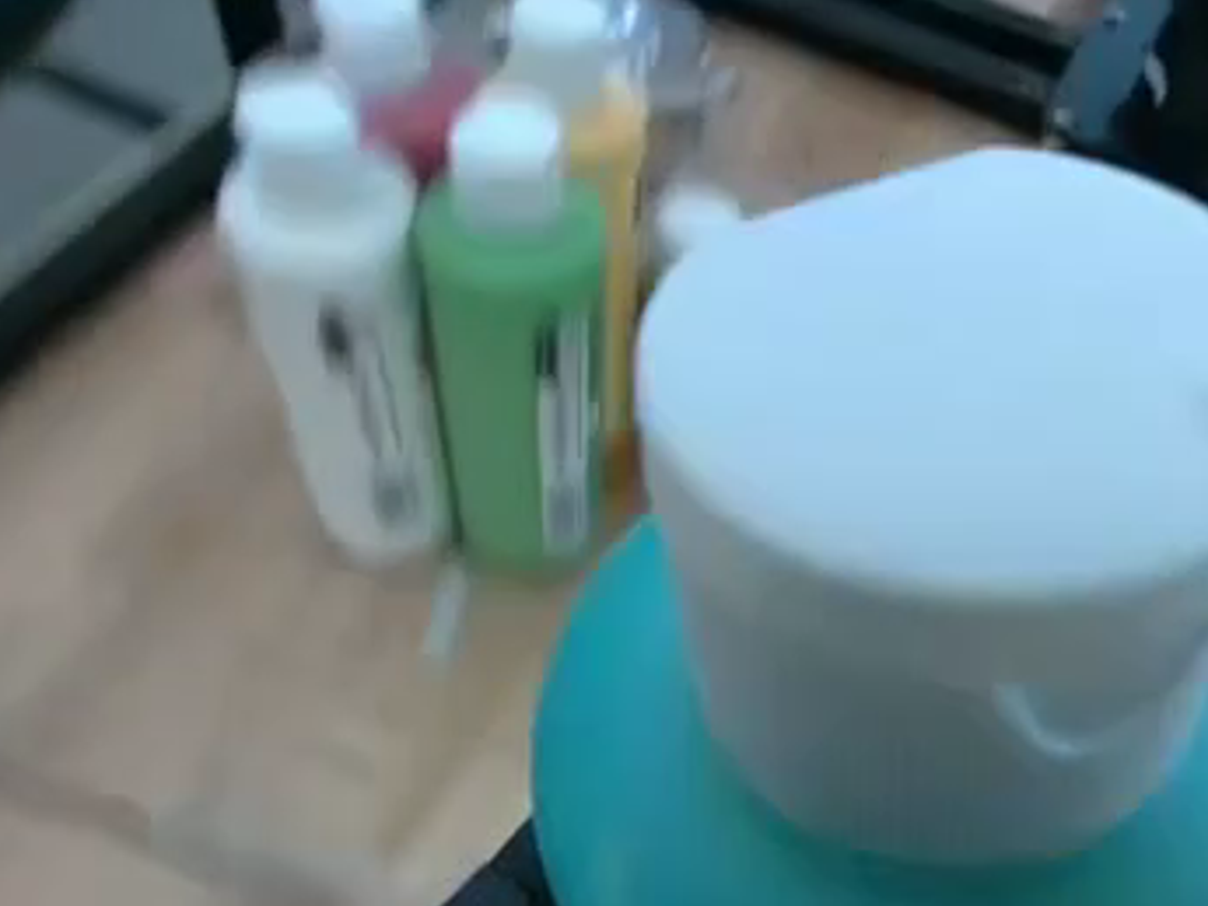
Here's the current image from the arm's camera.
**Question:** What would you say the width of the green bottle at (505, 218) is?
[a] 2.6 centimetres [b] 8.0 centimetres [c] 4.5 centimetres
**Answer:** [c]

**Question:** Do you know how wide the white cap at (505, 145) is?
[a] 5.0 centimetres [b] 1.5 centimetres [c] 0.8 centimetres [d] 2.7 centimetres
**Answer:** [d]

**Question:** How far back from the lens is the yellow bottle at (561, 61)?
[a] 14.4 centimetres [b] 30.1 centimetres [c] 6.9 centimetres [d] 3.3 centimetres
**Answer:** [b]

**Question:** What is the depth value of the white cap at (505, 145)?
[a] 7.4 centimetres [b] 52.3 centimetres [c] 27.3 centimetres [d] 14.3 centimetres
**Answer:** [c]

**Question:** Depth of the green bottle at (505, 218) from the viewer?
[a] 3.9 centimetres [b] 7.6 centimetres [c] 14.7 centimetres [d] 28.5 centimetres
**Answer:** [d]

